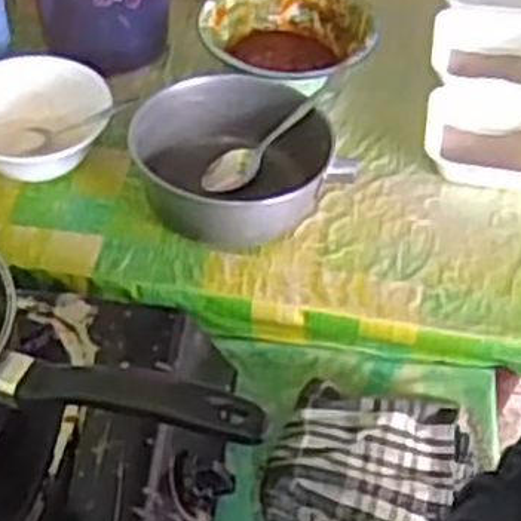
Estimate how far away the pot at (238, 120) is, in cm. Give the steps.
Endpoints: (129, 153), (335, 153)
Real span ≈ 19.4 cm
Span in the image = 335 - 129 = 206 px
Focal length ≈ 1020 px
Depth = focal length * real span / span in the image = 1020 * 19.4 / 206 = 96.1 cm
